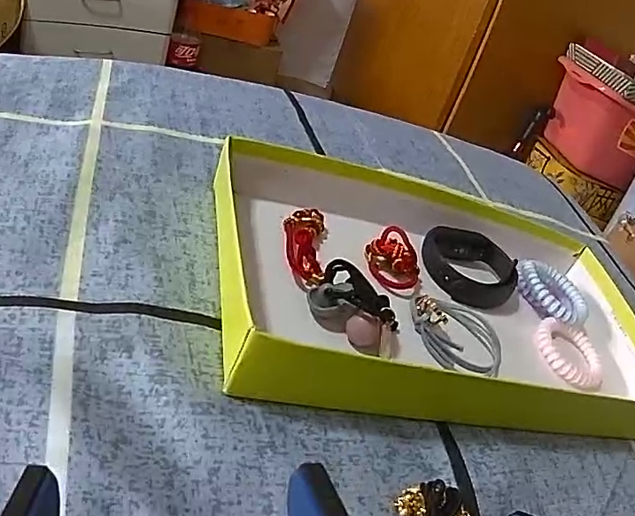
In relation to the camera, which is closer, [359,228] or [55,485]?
[55,485]

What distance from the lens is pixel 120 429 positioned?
16.3 cm

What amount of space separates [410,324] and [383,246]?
0.045 m

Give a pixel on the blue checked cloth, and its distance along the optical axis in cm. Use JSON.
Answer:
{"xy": [3, 436], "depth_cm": 14.0}

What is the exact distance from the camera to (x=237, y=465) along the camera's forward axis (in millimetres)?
171

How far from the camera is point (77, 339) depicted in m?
0.182

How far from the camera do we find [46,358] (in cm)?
17.0

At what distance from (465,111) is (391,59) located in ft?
1.199

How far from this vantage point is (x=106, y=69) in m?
0.394

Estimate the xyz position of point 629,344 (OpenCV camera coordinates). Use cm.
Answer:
(21.6, 4.8, 32.4)

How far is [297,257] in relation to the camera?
258 mm

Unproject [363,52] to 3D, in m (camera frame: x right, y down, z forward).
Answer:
(0.177, -0.659, 1.678)

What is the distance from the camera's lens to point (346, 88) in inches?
70.17

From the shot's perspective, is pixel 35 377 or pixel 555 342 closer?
pixel 35 377

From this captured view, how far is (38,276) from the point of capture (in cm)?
20.1

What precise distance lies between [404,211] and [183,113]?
0.166 metres

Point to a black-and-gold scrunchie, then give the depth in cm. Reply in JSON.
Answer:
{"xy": [432, 503], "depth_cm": 18.1}

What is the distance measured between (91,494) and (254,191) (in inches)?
7.91

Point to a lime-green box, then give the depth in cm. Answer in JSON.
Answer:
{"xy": [428, 392], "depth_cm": 20.6}

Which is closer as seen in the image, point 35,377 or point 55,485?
point 55,485
